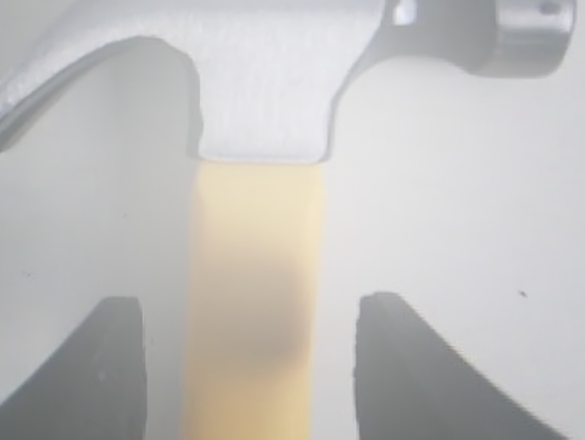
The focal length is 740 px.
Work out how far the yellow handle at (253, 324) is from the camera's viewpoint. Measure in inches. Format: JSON {"answer_in": 5.0}
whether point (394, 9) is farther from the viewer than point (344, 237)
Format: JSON {"answer": false}
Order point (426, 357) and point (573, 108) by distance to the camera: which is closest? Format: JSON {"answer": "point (426, 357)"}
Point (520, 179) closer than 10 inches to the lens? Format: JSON {"answer": true}
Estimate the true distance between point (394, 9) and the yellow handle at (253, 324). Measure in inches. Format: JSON {"answer_in": 2.3}
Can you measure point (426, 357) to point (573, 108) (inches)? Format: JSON {"answer_in": 3.2}
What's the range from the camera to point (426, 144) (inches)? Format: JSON {"answer_in": 6.1}
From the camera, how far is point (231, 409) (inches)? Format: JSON {"answer_in": 5.1}
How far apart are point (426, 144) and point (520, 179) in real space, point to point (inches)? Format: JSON {"answer_in": 0.8}
